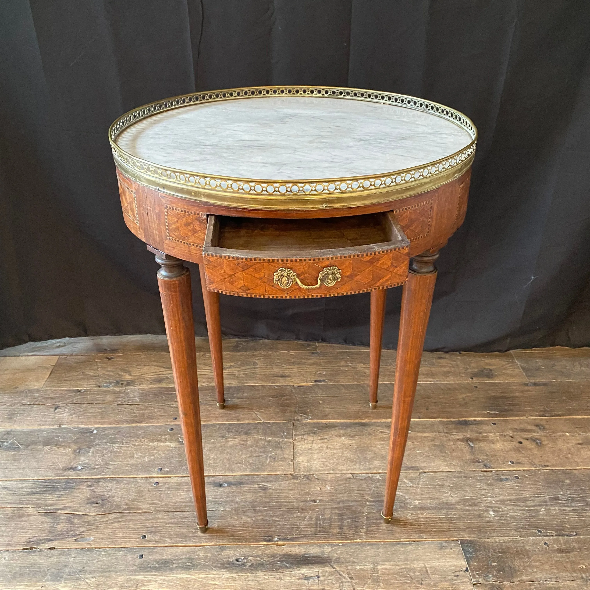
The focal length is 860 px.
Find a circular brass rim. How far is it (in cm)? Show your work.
Pixel: (303, 186)
Edge pixels: (114, 157), (471, 160)
Apparent size = √((471 - 114)² + (160 - 157)²) = 357 px
Actual size ≈ 58.6 cm
Depth = focal length · actual size / apparent size = 860 · 58.6 / 357 = 141.2 cm
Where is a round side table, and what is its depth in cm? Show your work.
Pixel: (292, 217)
Edge pixels: (126, 217), (462, 217)
Apparent size = 462 - 126 = 336 px
Actual size ≈ 58.9 cm
Depth = focal length · actual size / apparent size = 860 · 58.9 / 336 = 150.8 cm
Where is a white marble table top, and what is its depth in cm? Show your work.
Pixel: (292, 137)
Edge pixels: (115, 140), (472, 137)
Apparent size = √((472 - 115)² + (140 - 137)²) = 357 px
Actual size ≈ 66.8 cm
Depth = focal length · actual size / apparent size = 860 · 66.8 / 357 = 160.9 cm
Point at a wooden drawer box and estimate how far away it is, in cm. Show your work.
Pixel: (304, 255)
Edge pixels: (203, 258), (406, 253)
Apparent size = √((406 - 203)² + (258 - 253)²) = 203 px
Actual size ≈ 32.5 cm
Depth = focal length · actual size / apparent size = 860 · 32.5 / 203 = 137.7 cm
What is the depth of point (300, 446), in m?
2.01
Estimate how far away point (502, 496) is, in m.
1.86
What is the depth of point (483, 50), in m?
2.01
